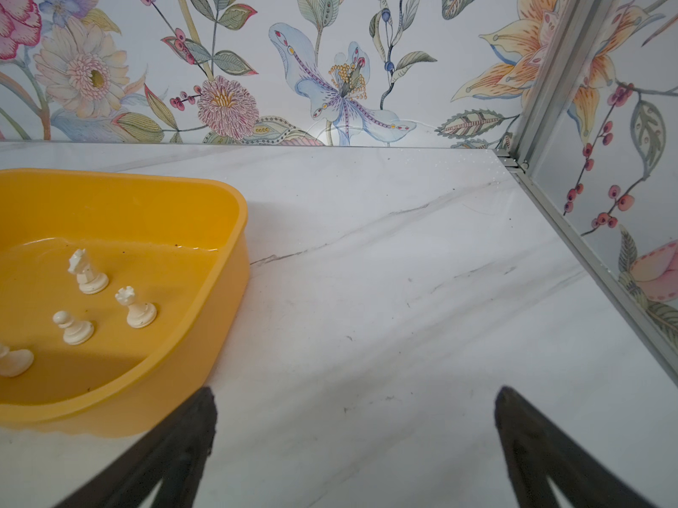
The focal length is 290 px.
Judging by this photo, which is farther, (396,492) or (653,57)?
(653,57)

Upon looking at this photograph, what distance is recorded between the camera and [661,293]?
25.7 cm

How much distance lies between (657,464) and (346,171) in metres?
0.342

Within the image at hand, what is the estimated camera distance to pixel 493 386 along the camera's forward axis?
18.4 cm

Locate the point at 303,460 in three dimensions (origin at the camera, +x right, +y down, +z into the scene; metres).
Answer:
(-0.019, 0.105, 0.162)

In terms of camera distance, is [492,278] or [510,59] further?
[510,59]

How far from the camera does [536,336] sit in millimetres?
207

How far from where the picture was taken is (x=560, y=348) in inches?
7.86

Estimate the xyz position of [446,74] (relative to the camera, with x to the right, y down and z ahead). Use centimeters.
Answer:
(15.7, -24.5, 39.5)

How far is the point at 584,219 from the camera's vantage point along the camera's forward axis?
1.126 feet

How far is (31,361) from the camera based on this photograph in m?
0.199

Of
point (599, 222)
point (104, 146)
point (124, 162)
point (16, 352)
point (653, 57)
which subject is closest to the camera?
point (16, 352)

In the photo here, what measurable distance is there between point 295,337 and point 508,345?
15.4 centimetres

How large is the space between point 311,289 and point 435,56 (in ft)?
1.179

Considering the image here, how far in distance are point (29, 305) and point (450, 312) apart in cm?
32.2

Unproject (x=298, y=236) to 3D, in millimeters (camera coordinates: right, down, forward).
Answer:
(-40, -17, 283)

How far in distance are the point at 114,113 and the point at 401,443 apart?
562mm

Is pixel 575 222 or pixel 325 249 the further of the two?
pixel 575 222

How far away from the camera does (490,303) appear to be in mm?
226

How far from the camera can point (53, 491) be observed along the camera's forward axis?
157mm

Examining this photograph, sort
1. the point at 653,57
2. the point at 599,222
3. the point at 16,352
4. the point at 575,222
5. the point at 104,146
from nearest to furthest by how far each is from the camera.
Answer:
the point at 16,352 < the point at 653,57 < the point at 599,222 < the point at 575,222 < the point at 104,146

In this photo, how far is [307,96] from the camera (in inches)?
16.83

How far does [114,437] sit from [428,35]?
48.8 centimetres
